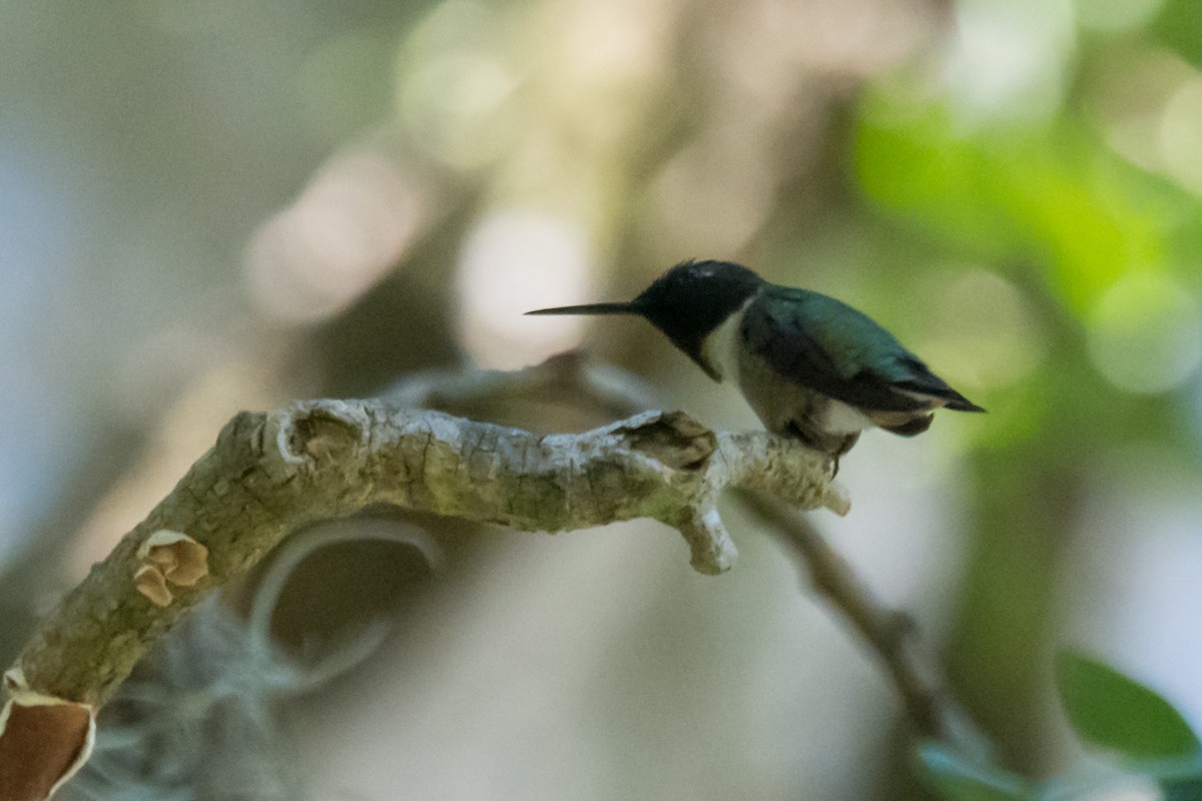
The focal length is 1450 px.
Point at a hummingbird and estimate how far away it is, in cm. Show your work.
Position in the image: (789, 354)
Edge pixels: (530, 311), (981, 409)
Span in the image = sqrt((981 - 530)**2 + (409 - 311)**2) = 462 px
True span ~ 7.8 cm
Depth = focal length * true span / span in the image = 1450 * 7.8 / 462 = 24.5 cm
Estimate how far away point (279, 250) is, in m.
0.324
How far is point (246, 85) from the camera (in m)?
0.346
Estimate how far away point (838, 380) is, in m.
0.235
